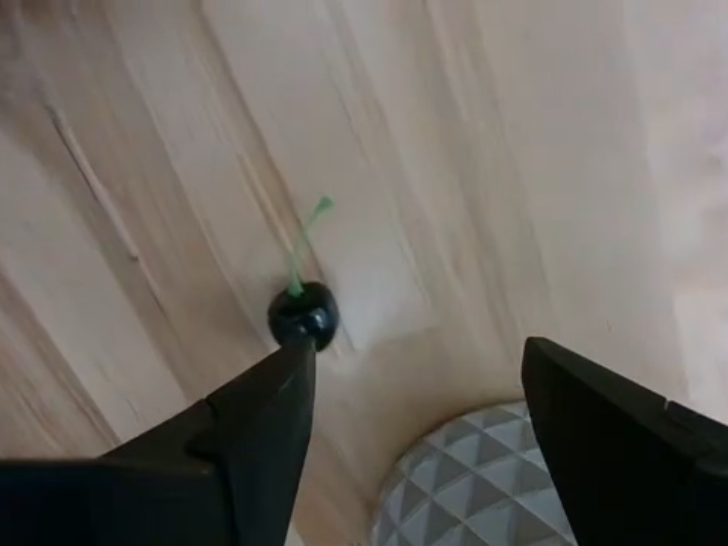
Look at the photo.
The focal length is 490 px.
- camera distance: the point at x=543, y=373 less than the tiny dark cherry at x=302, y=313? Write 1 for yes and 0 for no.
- 1
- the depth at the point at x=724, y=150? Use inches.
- It's roughly 7.0 inches from the lens.
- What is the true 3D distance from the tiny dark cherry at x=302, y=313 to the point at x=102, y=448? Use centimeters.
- Roughly 11.0 centimeters.
